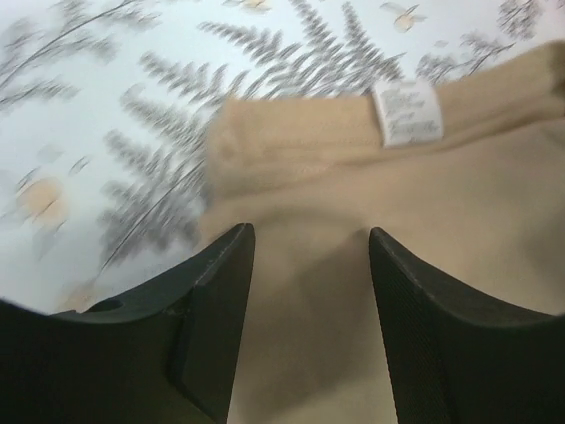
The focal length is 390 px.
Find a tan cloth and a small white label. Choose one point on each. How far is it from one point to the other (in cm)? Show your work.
Tan cloth: pixel (521, 203), depth: about 17.3 cm
Small white label: pixel (407, 106), depth: about 17.8 cm
Gap across the image: about 6.6 cm
Depth gap = 17.8 - 17.3 = 0.5 cm
Total distance = sqrt(gap across the image^2 + depth gap^2) = sqrt(6.6^2 + 0.5^2) = 6.6 cm
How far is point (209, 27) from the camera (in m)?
0.174
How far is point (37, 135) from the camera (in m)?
0.156
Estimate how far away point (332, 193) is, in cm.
16.0
